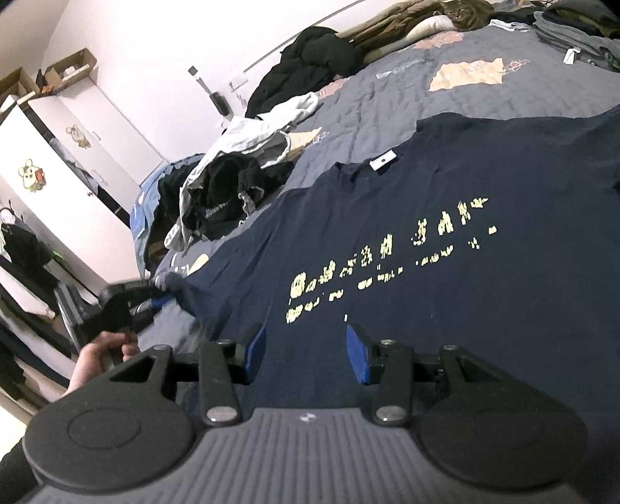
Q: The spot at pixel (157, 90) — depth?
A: 65.8 inches or so.
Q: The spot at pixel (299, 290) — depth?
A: 12.8 inches or so.
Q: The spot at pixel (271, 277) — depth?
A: 14.6 inches or so.
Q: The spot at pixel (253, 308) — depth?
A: 13.7 inches or so.
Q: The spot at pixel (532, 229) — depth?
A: 7.3 inches or so.
